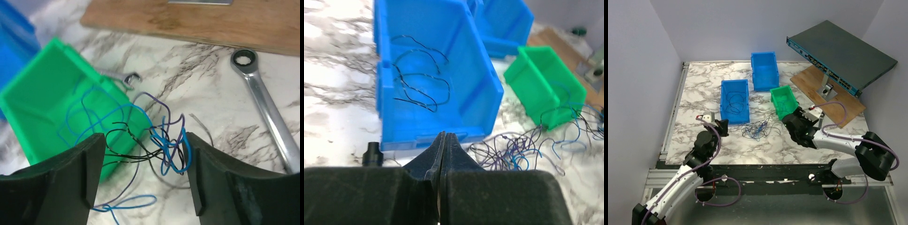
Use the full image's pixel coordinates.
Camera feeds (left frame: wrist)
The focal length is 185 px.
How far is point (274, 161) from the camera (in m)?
0.192
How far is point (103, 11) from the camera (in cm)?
35.1
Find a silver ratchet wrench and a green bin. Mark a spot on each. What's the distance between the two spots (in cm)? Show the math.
Silver ratchet wrench: at (264, 105), depth ≈ 20.9 cm
Green bin: at (51, 108), depth ≈ 31.2 cm
Gap across the image ≈ 30.0 cm
Depth gap = 31.2 − 20.9 = 10.3 cm
Straight-line distance = √(gap across the image² + depth gap²) = √(30.0² + 10.3²) = 31.7 cm
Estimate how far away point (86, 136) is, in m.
0.275
